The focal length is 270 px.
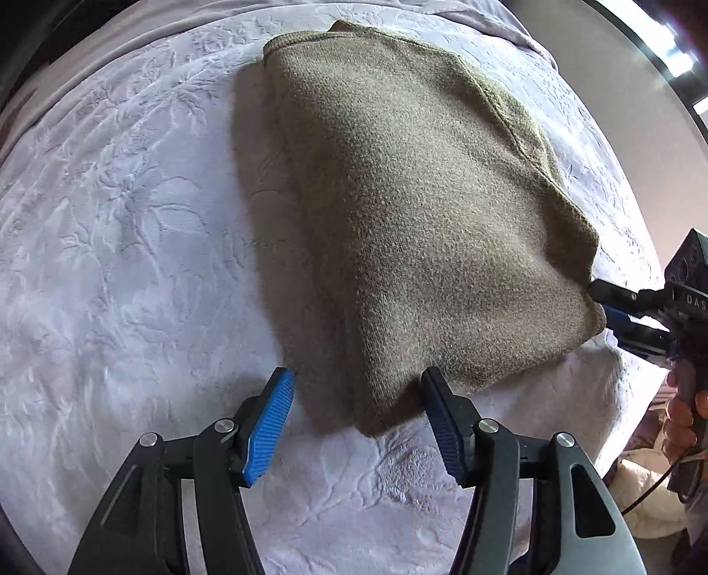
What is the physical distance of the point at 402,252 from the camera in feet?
0.407

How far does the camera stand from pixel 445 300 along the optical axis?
0.129 meters

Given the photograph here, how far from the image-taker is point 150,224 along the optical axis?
0.397 feet

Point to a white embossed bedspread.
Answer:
(110, 265)

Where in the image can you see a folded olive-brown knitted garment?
[398, 199]
